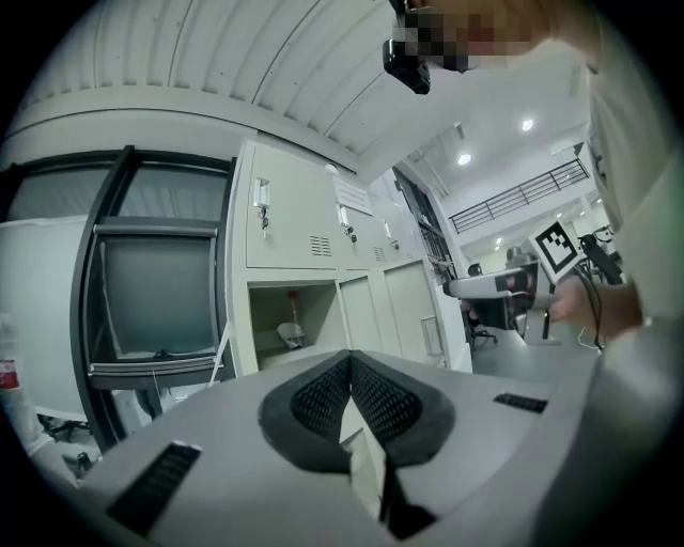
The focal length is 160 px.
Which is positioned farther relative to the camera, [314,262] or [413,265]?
[314,262]

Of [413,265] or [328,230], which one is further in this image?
[328,230]

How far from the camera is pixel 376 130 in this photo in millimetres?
1361

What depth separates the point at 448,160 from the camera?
14.124ft

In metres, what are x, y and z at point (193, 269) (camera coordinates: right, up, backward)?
(-0.925, 0.021, -0.786)

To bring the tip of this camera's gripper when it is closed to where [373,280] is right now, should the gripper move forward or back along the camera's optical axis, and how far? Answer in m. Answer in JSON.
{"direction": "forward", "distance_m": 0.314}

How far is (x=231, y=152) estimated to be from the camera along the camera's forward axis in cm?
97.6

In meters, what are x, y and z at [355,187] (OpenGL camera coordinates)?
(0.053, 0.407, -0.711)

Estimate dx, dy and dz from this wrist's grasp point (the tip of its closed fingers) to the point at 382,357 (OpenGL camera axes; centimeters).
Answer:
(1.8, -0.4, 0.9)

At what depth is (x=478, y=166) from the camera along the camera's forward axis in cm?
435.3

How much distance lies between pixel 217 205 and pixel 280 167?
0.985m

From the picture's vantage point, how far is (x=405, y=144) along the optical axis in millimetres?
1300

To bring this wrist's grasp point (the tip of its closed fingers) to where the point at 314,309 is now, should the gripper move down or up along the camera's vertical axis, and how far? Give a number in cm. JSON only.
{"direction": "down", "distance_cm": 8.6}

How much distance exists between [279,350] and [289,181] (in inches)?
24.07

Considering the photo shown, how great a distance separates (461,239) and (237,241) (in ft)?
23.189

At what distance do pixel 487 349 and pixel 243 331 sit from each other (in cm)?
280.5

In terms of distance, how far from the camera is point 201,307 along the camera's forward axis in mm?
772

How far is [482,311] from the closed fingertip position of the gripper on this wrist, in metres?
0.225

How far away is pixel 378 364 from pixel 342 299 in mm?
379

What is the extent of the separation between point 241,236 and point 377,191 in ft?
6.541

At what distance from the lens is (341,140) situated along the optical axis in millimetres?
1436

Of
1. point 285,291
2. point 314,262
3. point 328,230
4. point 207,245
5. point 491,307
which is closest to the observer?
point 491,307

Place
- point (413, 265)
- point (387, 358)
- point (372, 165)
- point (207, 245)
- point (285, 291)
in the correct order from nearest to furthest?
point (387, 358) → point (413, 265) → point (285, 291) → point (207, 245) → point (372, 165)

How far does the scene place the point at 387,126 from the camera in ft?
4.294

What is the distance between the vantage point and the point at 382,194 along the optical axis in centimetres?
199.6

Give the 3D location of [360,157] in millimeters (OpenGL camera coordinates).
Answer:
(193, 1353, -1649)
